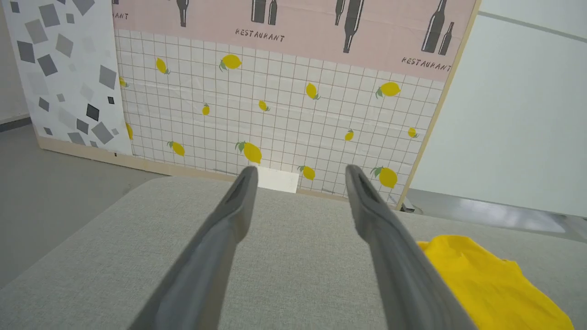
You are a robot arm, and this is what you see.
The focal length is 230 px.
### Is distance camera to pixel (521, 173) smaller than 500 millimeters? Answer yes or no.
No

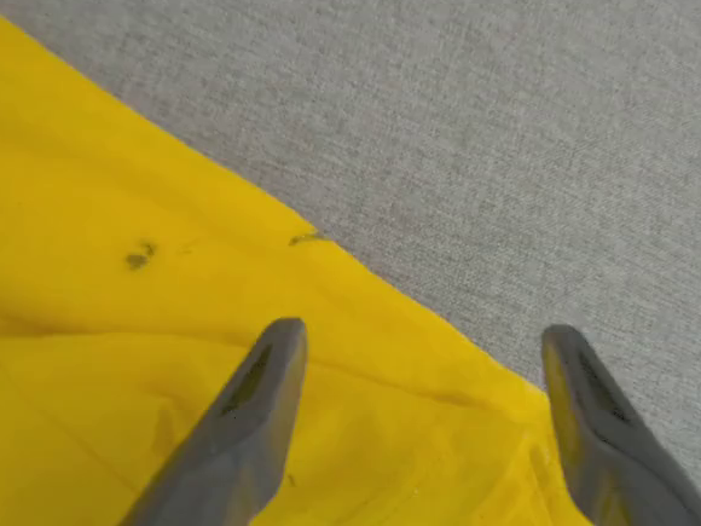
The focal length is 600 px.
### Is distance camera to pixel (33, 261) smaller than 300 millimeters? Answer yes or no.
Yes

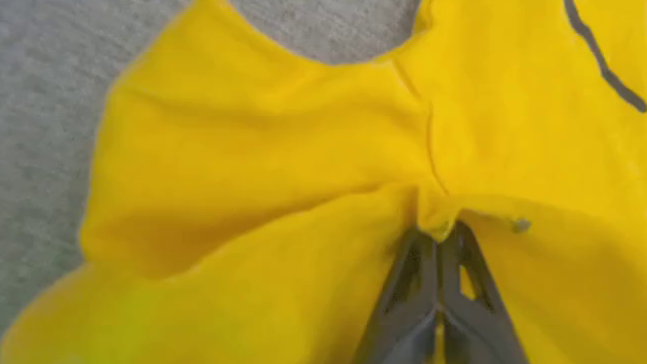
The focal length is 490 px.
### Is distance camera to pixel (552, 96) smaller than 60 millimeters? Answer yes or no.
No

